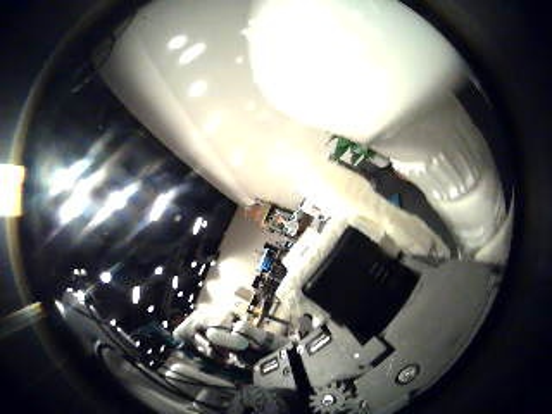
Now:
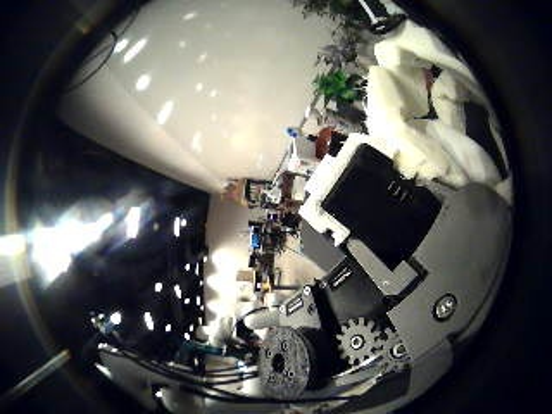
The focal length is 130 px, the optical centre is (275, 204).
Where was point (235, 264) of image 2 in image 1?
[239, 279]
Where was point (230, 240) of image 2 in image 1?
[242, 254]
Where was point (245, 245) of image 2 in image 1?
[255, 265]
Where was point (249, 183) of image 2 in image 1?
[273, 208]
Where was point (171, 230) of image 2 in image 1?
[191, 226]
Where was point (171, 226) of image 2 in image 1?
[192, 223]
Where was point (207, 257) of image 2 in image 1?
[215, 263]
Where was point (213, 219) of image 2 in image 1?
[232, 230]
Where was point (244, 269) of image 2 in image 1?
[245, 287]
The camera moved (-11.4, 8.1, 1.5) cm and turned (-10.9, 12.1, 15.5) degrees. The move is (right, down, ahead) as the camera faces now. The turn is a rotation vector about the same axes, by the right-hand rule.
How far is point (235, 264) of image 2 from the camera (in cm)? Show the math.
In image 1: (239, 279)
Lens distortion: too large to triangulate
Depth by eye ~ 517.5 cm
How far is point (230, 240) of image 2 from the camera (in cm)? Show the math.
In image 1: (242, 254)
Lens distortion: small
Without the rotation = (242, 254) rotated by (10.9, -12.1, -15.5) degrees = (226, 240)
Parallax in x = 226 - 230 = -4 px, too small to triangulate
Depth by eye ~ 540.1 cm
